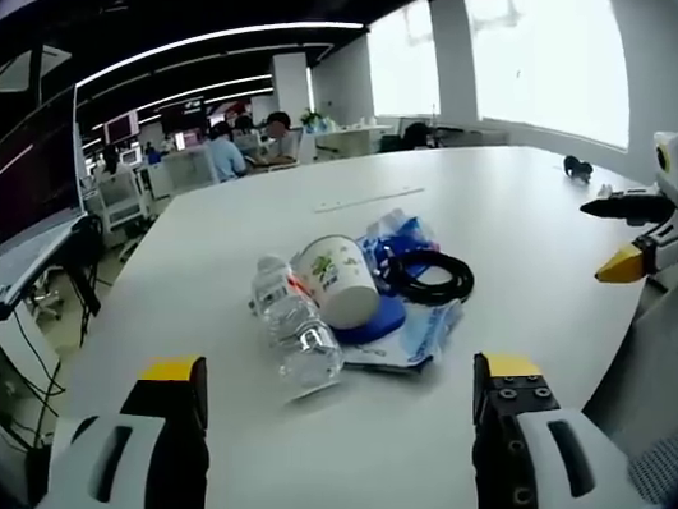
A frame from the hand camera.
Prompt: What's the real length of the paper cup near (x=337, y=279), longest dimension? I need it in mm. Format: JSON
Response: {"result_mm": 100}

Prompt: Could you tell me how far apart the bench near (x=497, y=224) and the paper cup near (x=337, y=279) really are? I need it in mm. Format: JSON
Response: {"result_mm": 381}

Prompt: camera to the paper cup near (x=337, y=279) distance pls
I need it in mm. Format: JSON
Response: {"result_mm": 240}

